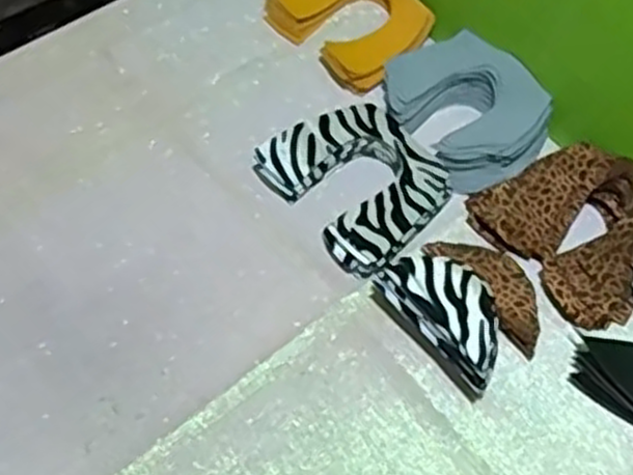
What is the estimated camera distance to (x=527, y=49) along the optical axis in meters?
0.755

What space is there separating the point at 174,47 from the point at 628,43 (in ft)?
1.452

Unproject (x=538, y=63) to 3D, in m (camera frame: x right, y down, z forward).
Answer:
(0.205, -0.160, 0.755)

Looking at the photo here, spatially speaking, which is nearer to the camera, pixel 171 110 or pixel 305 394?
pixel 305 394

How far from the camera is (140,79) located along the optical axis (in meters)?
0.833

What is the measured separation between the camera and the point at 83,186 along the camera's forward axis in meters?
0.767

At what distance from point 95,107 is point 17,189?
0.112 metres

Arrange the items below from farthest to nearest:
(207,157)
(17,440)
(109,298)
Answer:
(207,157)
(109,298)
(17,440)

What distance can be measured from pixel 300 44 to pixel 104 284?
1.087ft

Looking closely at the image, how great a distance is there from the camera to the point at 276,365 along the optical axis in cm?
66.4

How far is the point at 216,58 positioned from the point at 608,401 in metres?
0.503

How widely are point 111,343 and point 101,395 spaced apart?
1.86 inches

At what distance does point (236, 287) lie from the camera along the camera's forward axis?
2.319 ft

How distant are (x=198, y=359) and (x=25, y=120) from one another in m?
0.306

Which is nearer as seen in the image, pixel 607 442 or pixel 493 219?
pixel 607 442

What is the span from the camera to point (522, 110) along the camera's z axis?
2.497ft

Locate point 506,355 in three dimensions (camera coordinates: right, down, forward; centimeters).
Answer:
(15.8, 9.8, 67.2)

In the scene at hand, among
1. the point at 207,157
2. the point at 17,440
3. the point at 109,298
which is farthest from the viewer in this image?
the point at 207,157

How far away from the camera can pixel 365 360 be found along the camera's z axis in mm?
666

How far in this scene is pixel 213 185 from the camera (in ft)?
2.512

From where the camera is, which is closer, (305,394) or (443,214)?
(305,394)

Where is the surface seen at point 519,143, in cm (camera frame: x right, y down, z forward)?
(18.7, -8.6, 75.0)

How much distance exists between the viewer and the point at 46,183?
767 millimetres
